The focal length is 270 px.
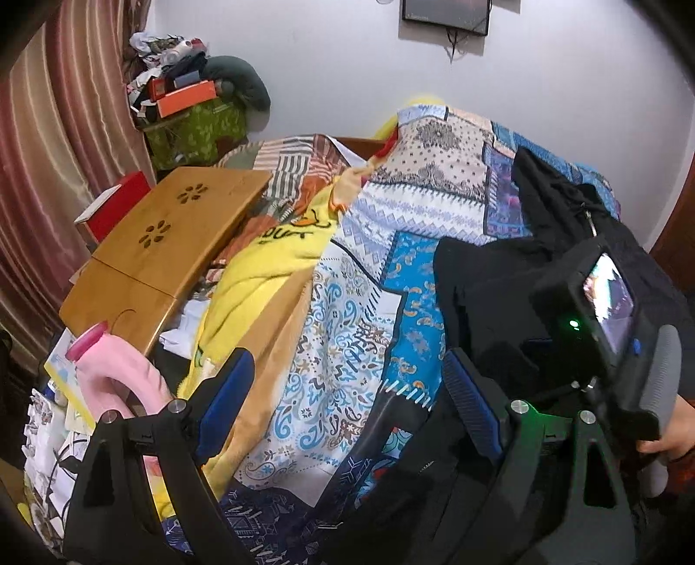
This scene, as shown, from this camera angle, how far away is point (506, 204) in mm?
406

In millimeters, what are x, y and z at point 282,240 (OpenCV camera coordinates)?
(-71, -43, 282)

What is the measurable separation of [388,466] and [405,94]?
1411 millimetres

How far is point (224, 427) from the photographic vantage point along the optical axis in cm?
7.4

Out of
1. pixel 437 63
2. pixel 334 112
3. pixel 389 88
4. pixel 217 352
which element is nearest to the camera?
pixel 217 352

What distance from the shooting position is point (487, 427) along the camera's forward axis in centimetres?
6.6

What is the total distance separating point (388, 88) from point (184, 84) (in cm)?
95.6

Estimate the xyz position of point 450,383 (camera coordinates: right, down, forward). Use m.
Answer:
(0.043, 0.044, 0.101)

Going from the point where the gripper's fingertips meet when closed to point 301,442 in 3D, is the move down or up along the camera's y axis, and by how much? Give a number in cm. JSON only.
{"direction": "down", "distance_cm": 8.6}

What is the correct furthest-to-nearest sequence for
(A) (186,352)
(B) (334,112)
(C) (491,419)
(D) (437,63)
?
(B) (334,112) > (D) (437,63) > (A) (186,352) > (C) (491,419)

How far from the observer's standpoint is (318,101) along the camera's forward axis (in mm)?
1165

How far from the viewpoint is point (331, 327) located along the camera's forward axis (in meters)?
0.247

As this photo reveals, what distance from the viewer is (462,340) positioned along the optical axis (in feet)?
0.817

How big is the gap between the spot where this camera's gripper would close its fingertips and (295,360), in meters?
0.092

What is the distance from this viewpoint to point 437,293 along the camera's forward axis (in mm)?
306

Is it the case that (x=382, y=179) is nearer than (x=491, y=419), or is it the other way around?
(x=491, y=419)

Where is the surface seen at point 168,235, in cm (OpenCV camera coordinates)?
(-34.0, -8.3, 41.7)

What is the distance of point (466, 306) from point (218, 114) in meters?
1.335

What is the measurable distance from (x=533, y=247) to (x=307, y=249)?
30.6 centimetres

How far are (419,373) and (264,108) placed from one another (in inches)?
59.23

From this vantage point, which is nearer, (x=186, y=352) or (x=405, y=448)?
(x=405, y=448)

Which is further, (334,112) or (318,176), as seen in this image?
(334,112)

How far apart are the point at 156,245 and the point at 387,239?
0.415 meters

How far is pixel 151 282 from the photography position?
353 mm

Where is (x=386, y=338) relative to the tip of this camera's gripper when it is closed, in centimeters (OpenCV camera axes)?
(3.8, 2.4, 13.0)

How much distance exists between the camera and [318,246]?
28.3cm

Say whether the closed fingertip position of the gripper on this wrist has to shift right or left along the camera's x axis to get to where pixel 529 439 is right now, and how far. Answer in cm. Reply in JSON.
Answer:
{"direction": "right", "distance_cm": 5.1}
